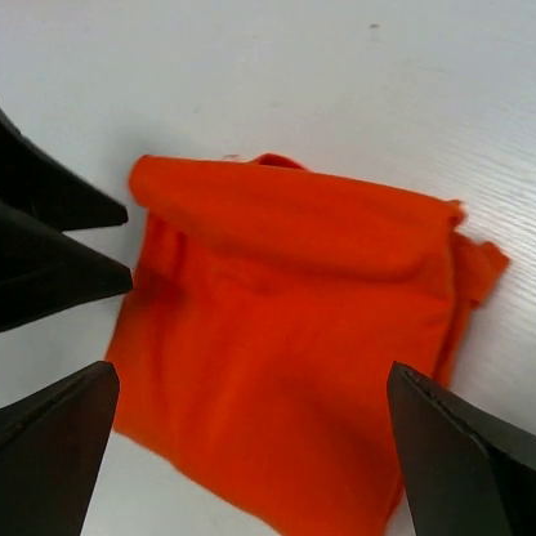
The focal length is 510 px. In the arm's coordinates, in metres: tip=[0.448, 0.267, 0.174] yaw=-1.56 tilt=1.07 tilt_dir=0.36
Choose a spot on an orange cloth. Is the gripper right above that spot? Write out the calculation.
Orange cloth: at (286, 280)
Going straight down, the gripper lands at: (414, 366)
Error right in the picture ≈ -0.058 m
Error up in the picture ≈ 0.048 m
Picture right, in the arm's axes = (cos(yaw), sin(yaw)) = (cos(-1.56), sin(-1.56)) = (0.011, -1.000)
Picture up, in the arm's axes = (-sin(yaw), cos(yaw)) = (1.000, 0.011)
Move = error right × picture right + error up × picture up = -0.058 × (0.011, -1.000) + 0.048 × (1.000, 0.011) = (0.047, 0.059) m
New position = tip + move = (0.448, 0.267) + (0.047, 0.059) = (0.495, 0.326) m
Length of the move = √(0.047² + 0.059²) = 0.075 m
Lined up (within 0.02 m)? 0.075 ≥ 0.02, so no
